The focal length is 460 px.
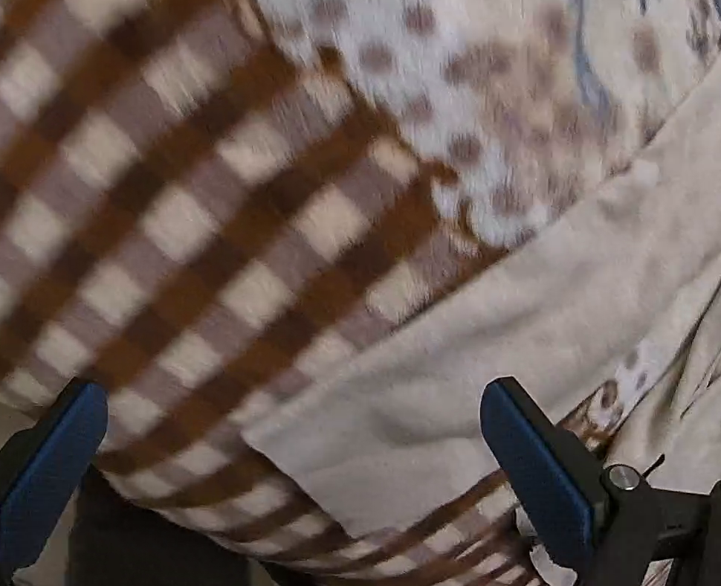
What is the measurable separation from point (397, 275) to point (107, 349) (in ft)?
0.322

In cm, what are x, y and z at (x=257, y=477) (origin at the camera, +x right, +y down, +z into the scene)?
(-3.8, 7.3, 16.5)

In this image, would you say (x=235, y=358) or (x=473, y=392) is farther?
(x=473, y=392)

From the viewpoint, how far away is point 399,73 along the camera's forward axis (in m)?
0.125

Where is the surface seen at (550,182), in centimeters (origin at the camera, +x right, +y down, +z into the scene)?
(7.0, -3.8, 15.1)

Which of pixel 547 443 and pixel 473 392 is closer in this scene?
pixel 547 443

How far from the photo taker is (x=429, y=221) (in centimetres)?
14.6

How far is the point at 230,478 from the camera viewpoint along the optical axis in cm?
16.3

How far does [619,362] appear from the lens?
0.202 metres

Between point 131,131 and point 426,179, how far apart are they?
0.299 ft

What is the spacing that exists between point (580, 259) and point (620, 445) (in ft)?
0.466

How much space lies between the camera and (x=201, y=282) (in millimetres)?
132

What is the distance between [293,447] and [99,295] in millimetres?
88

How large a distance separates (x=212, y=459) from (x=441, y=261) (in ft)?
0.362

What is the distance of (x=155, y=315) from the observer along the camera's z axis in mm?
131

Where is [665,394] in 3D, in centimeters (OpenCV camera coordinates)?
(19.2, 6.7, 23.2)

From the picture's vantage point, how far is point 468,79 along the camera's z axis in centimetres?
13.4

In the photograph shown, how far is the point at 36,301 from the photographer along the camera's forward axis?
0.119 m

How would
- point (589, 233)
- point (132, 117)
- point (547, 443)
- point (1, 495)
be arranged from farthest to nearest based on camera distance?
point (589, 233)
point (132, 117)
point (547, 443)
point (1, 495)

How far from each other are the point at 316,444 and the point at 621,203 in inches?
6.16

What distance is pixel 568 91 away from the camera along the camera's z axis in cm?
14.5

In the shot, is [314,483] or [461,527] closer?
[314,483]

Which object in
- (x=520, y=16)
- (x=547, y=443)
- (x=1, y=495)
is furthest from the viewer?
(x=520, y=16)
